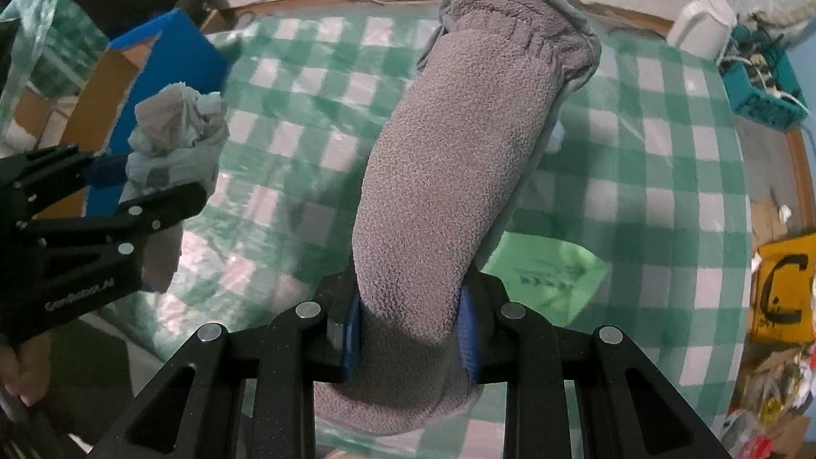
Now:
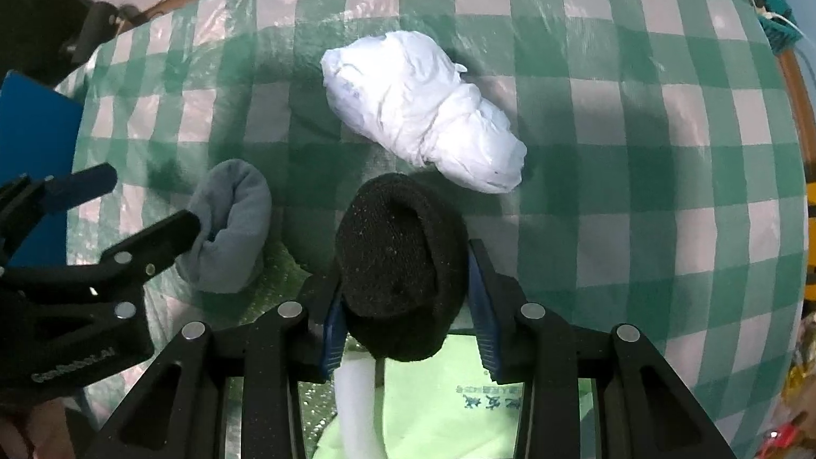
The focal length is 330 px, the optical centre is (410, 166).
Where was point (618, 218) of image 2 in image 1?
[610, 184]
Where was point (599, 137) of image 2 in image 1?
[602, 141]
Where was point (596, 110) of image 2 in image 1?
[602, 127]
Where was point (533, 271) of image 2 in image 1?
[561, 204]
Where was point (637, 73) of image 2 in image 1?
[628, 110]
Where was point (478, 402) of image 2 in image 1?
[526, 279]
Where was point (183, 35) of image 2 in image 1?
[352, 37]
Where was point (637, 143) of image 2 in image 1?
[624, 147]
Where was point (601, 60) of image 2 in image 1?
[608, 101]
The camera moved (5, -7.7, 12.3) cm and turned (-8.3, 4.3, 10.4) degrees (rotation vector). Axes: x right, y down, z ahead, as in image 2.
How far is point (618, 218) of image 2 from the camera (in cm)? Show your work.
Same point in image 1: (610, 184)
Lens distortion: too large to triangulate
Estimated depth ≈ 13.9 cm
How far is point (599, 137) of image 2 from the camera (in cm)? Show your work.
Same point in image 1: (602, 141)
Lens distortion: too large to triangulate
Estimated depth ≈ 14.7 cm
